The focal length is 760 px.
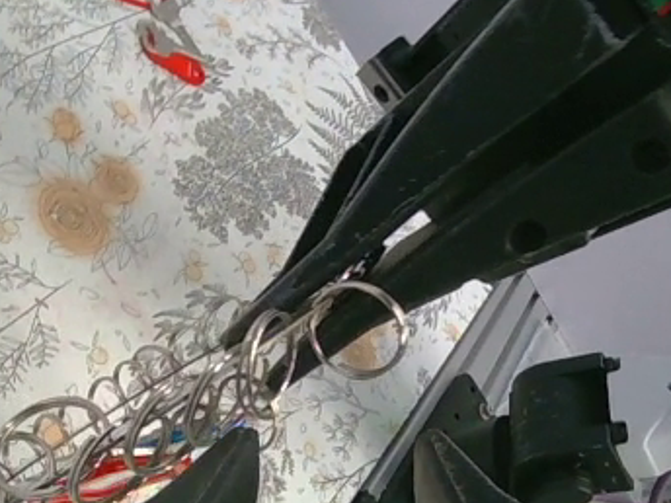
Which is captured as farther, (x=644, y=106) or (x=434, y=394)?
(x=434, y=394)

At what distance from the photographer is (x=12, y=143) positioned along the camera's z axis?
0.40 meters

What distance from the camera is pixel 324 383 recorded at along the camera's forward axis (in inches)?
19.67

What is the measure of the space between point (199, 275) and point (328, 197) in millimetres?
246

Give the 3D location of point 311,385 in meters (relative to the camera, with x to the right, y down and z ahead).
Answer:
(-0.016, 0.087, 0.489)

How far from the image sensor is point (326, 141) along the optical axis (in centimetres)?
61.9

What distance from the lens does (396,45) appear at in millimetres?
233

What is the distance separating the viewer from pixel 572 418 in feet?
1.45

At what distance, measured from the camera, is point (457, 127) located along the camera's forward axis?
0.570ft

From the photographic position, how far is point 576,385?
1.487ft

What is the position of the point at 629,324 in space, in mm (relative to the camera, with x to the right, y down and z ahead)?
(305, 76, 778)

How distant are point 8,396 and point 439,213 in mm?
242

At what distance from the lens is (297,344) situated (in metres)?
0.19

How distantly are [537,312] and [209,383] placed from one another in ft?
2.21

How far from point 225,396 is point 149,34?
39.9cm

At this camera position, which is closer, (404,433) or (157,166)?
(157,166)

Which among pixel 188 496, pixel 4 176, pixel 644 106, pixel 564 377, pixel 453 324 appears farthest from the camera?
pixel 453 324

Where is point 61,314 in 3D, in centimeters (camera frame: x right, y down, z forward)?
(-13.6, 3.2, 37.7)

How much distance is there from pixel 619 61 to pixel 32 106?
341 mm

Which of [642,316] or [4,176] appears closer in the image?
[4,176]

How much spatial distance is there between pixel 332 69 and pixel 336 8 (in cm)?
10.1

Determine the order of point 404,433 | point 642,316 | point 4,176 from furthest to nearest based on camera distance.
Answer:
1. point 642,316
2. point 404,433
3. point 4,176

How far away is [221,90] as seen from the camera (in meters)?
0.55
